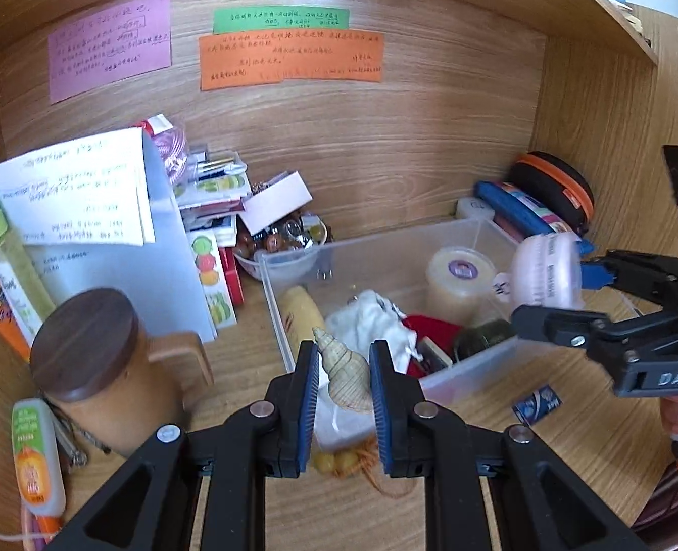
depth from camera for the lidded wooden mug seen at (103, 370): approx. 12 cm
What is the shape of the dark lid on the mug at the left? The lid is round.
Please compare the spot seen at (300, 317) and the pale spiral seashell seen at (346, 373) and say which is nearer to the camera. the pale spiral seashell
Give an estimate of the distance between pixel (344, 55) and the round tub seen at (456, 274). approx. 27 cm
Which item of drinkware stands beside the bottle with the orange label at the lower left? Mug
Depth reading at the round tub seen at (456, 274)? approx. 27 cm
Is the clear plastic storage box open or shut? The clear plastic storage box is open.
